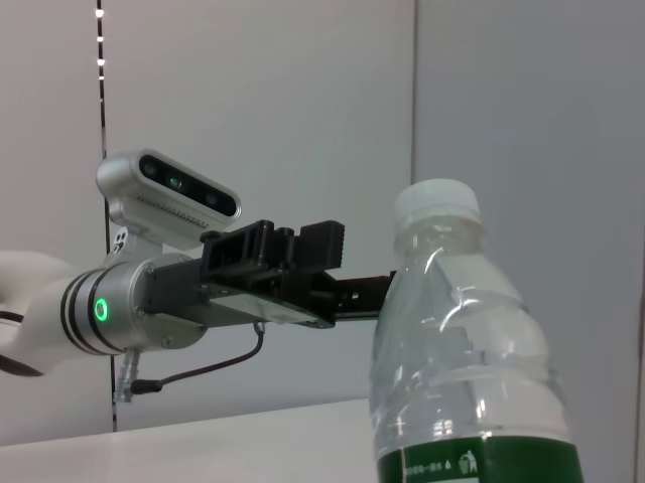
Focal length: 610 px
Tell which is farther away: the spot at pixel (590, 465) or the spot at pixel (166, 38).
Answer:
The spot at pixel (166, 38)
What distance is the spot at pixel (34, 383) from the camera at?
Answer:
Around 0.719 m
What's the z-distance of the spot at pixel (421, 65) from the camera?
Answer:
Around 0.858 m
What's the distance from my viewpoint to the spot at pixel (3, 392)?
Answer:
Around 0.704 m
